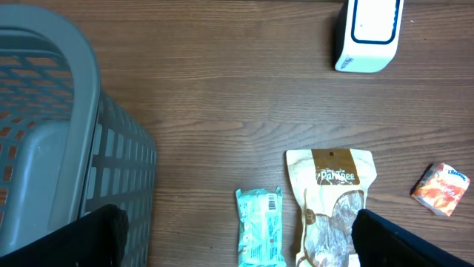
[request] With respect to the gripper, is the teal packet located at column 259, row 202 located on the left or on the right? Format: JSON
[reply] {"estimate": "right"}
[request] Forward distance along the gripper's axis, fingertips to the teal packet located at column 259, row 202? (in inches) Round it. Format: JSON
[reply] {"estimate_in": 9}
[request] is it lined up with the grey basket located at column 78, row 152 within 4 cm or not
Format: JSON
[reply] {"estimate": false}
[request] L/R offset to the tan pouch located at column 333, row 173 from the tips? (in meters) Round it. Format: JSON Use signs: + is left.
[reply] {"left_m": -0.16}
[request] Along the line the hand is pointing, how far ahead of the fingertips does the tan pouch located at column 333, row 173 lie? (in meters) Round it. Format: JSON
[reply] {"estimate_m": 0.25}
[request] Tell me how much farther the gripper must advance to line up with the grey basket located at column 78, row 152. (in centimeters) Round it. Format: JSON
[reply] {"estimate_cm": 4}
